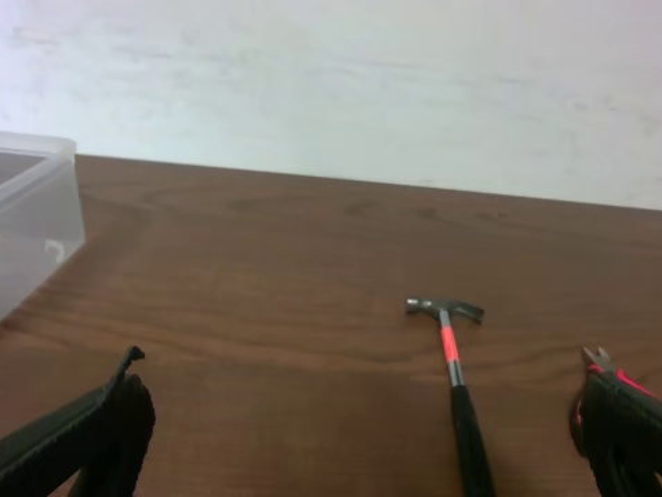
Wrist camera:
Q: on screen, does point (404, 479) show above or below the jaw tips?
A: Below
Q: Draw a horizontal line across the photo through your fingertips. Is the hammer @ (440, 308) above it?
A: Yes
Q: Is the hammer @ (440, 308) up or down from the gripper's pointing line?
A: Down
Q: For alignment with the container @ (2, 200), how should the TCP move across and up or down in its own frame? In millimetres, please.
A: 243 mm left and 25 mm down
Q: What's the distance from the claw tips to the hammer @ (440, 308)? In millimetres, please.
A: About 295 mm
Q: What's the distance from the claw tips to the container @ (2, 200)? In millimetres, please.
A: About 323 mm
